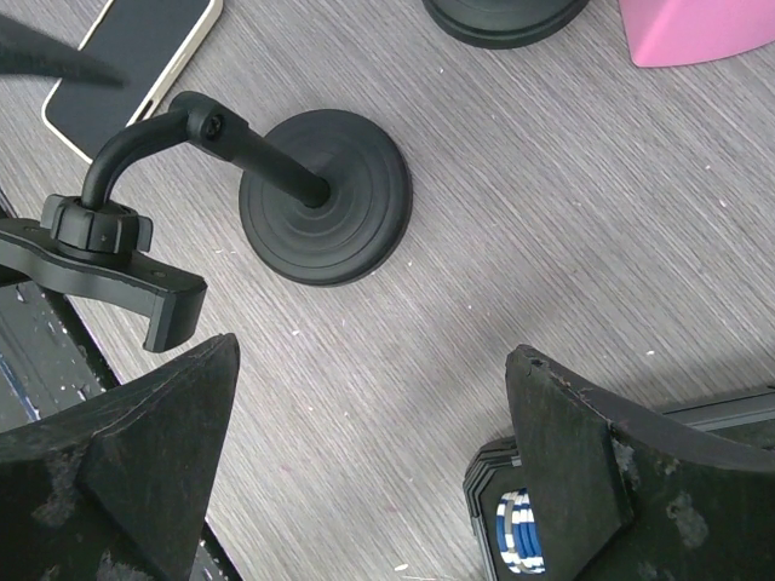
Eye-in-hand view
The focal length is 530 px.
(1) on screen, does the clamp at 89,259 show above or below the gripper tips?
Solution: above
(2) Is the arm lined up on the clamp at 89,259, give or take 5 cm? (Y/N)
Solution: N
